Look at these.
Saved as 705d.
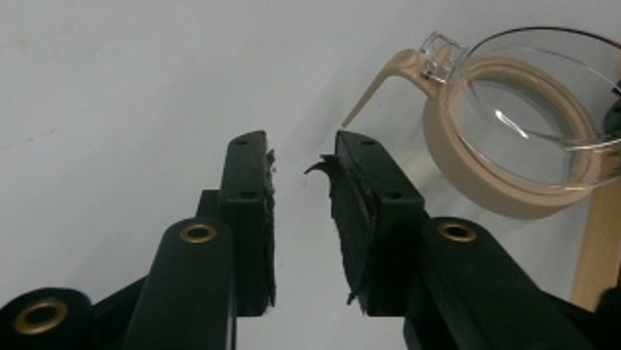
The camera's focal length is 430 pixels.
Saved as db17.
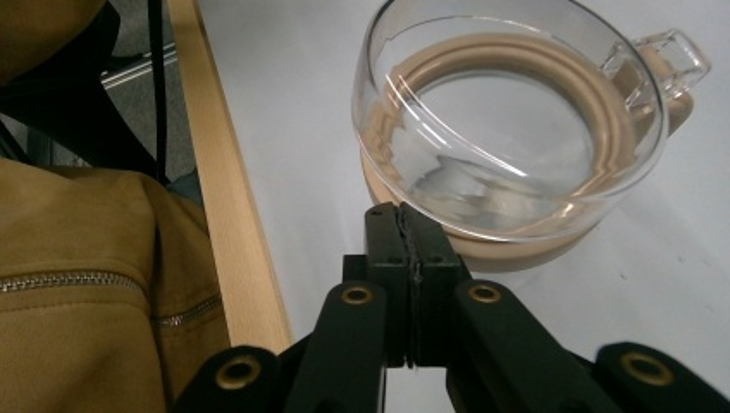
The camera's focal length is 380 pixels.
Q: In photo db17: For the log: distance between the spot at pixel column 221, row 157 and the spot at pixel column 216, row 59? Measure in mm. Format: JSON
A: {"estimate_mm": 83}
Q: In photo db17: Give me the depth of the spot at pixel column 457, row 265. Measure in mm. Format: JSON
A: {"estimate_mm": 78}
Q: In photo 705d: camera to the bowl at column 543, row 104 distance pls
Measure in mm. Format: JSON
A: {"estimate_mm": 218}
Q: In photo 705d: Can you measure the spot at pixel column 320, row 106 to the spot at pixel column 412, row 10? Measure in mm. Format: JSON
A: {"estimate_mm": 141}
